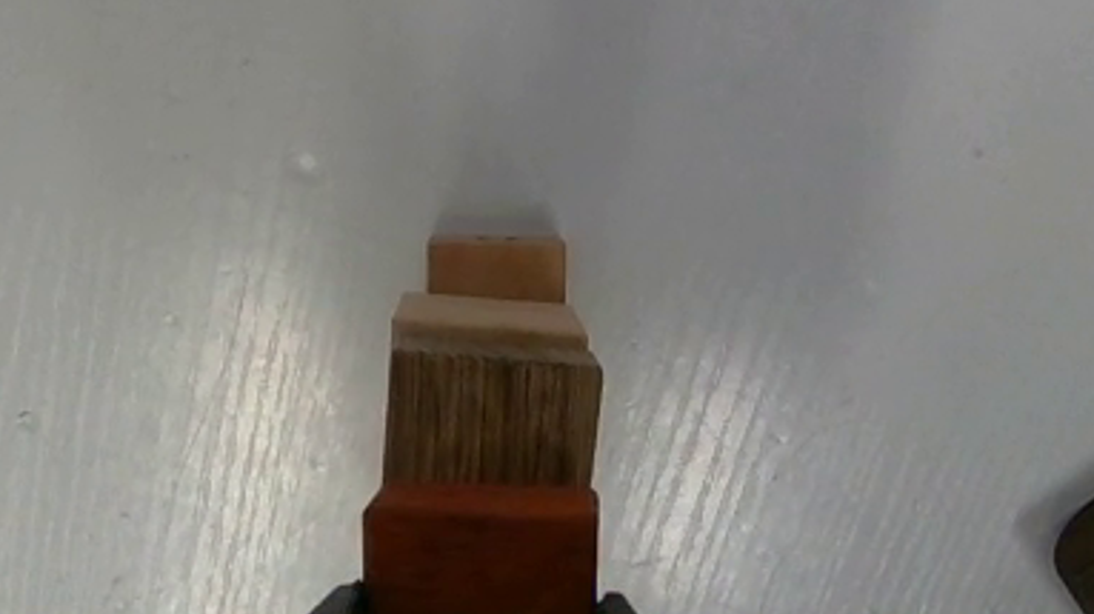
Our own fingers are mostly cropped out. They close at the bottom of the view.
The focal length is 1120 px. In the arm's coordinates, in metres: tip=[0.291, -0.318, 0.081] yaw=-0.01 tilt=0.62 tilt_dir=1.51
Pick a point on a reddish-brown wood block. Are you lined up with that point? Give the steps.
Reddish-brown wood block: pixel (481, 575)
Spot straight below the gripper: (480, 608)
Gap right in the picture ~ 0.000 m
Gap up in the picture ~ 0.007 m
Picture right, in the arm's axes = (cos(yaw), sin(yaw)) = (cos(-0.01), sin(-0.01)) = (1.000, -0.010)
Picture up, in the arm's axes = (-sin(yaw), cos(yaw)) = (0.010, 1.000)
Move = gap right * picture right + gap up * picture up = 0.000 * (1.000, -0.010) + 0.007 * (0.010, 1.000) = (0.000, 0.007) m
Goal = tip + move = (0.291, -0.318) + (0.000, 0.007) = (0.291, -0.311) m
Length of the move = sqrt(0.000**2 + 0.007**2) = 0.007 m
Lined up (within 0.02 m)? 0.007 < 0.02, so yes
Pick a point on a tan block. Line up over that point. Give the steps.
Tan block: pixel (467, 267)
Spot straight below the gripper: (480, 608)
Gap right in the picture ~ -0.003 m
Gap up in the picture ~ 0.040 m
Picture right, in the arm's axes = (cos(yaw), sin(yaw)) = (cos(-0.01), sin(-0.01)) = (1.000, -0.010)
Picture up, in the arm's axes = (-sin(yaw), cos(yaw)) = (0.010, 1.000)
Move = gap right * picture right + gap up * picture up = -0.003 * (1.000, -0.010) + 0.040 * (0.010, 1.000) = (-0.003, 0.040) m
Goal = tip + move = (0.291, -0.318) + (-0.003, 0.040) = (0.288, -0.278) m
Length of the move = sqrt((-0.003)**2 + 0.040**2) = 0.040 m
Lined up before moving (within 0.02 m)? 0.040 >= 0.02, so no
